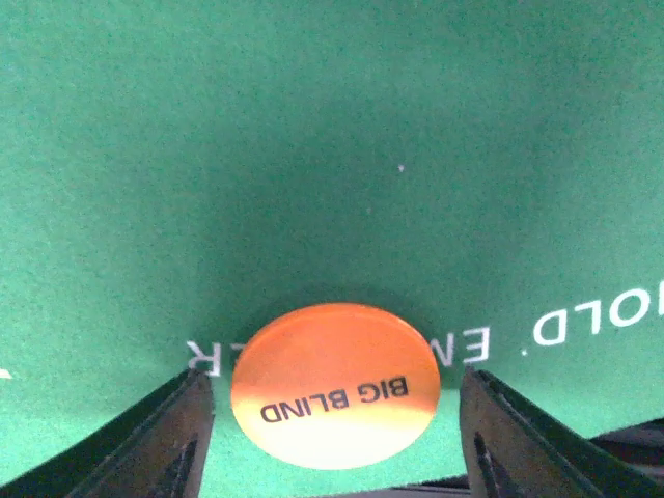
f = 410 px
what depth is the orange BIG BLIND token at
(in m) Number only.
0.092
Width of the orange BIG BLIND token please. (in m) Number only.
0.048
